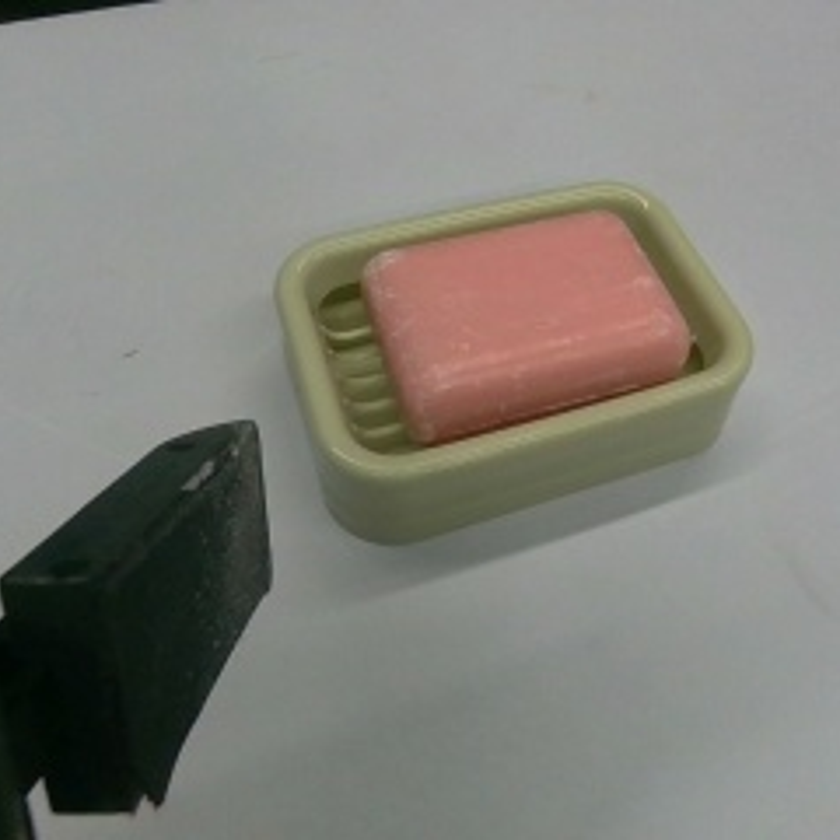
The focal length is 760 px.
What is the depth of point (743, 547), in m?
0.21
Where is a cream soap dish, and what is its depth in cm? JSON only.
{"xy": [505, 467], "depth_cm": 19.2}
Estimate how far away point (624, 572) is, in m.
0.21
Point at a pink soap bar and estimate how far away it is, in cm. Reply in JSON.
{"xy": [523, 316], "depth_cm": 19.4}
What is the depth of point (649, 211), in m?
0.24
